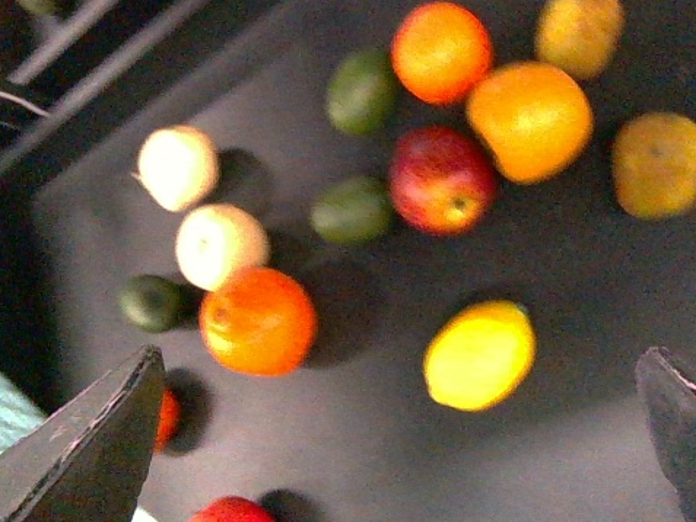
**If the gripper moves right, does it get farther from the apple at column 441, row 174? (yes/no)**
no

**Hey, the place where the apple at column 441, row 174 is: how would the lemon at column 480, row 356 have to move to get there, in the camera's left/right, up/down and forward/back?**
21 millimeters left, 126 millimeters up, 34 millimeters forward

